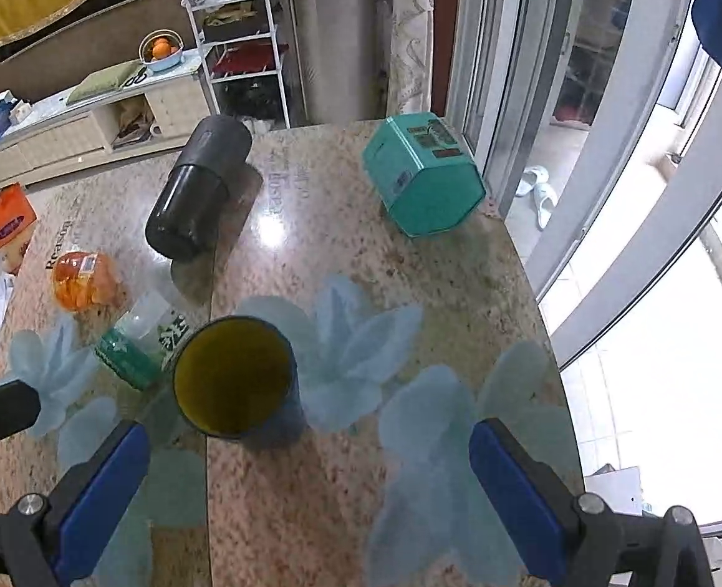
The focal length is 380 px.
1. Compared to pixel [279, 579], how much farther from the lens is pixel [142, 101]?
131.2cm.
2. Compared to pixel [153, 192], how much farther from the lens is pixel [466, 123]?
112.9cm.
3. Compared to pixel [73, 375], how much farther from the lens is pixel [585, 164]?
35.1cm.
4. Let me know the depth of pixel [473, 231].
41.6cm.
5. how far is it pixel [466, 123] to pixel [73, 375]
172.6cm.
